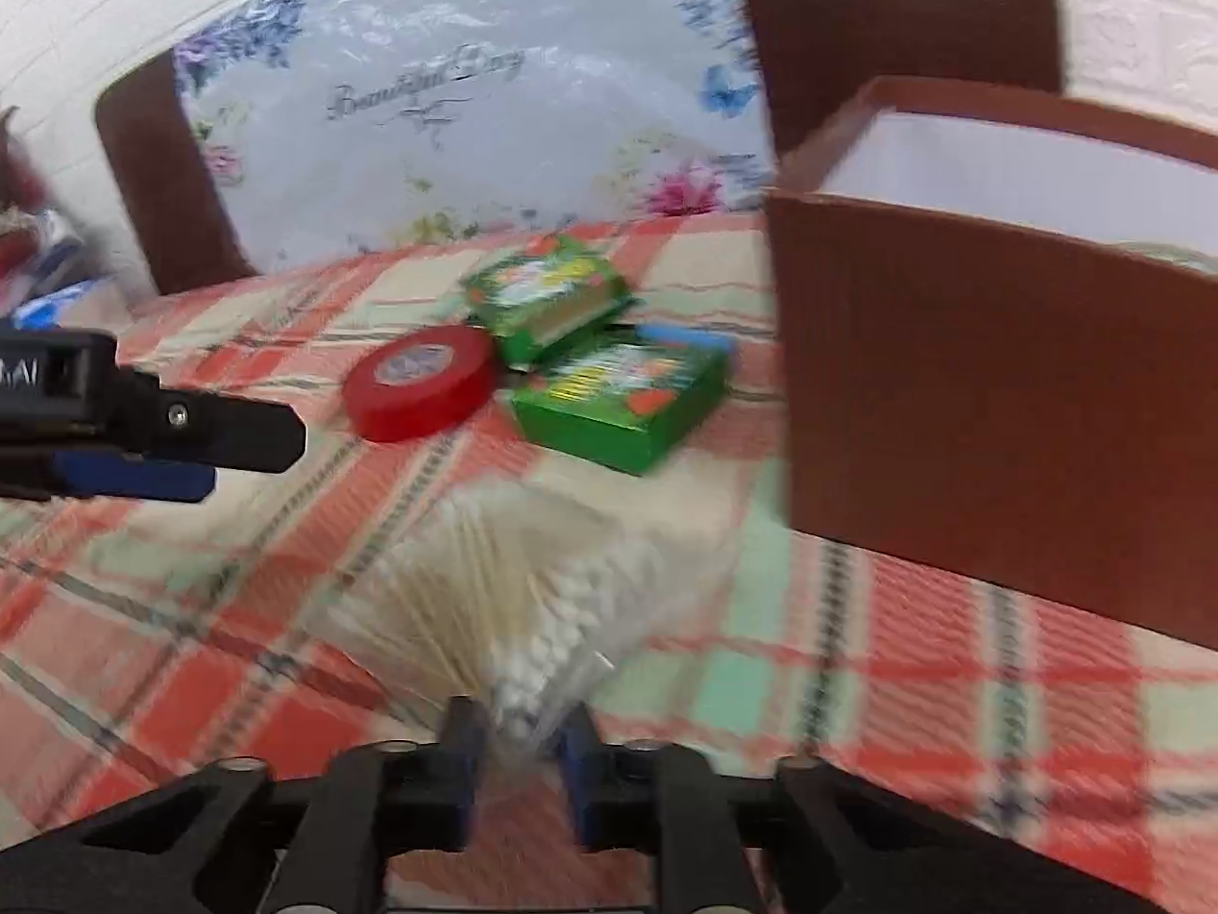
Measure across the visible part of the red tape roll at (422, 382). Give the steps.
Real span ≈ 6.8 cm
Edge pixels: (344, 414), (495, 355)
Span in the image = √((495 - 344)² + (414 - 355)²) = 162 px
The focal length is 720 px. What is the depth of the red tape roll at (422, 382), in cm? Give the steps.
Distance = focal length × real span / span in the image = 720 × 6.8 / 162 = 30.2 cm
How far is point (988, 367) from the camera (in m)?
0.128
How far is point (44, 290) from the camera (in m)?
0.623
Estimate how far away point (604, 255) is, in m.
0.383
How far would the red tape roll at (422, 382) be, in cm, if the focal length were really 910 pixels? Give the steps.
Distance = focal length × real span / span in the image = 910 × 6.8 / 162 = 38.2 cm
